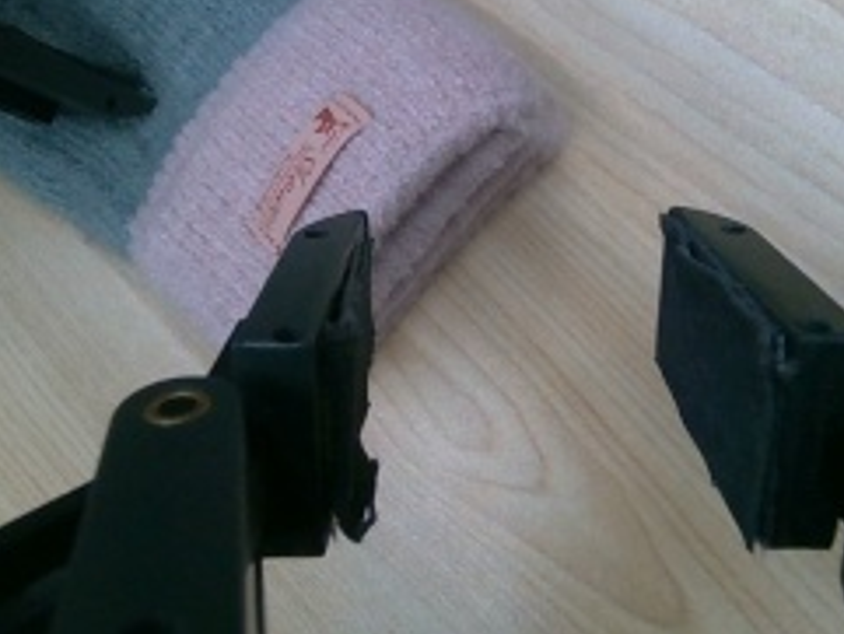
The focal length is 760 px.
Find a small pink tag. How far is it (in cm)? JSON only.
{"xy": [337, 120], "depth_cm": 14.9}
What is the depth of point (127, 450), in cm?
6.1
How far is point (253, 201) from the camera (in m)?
0.150
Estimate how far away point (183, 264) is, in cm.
15.5
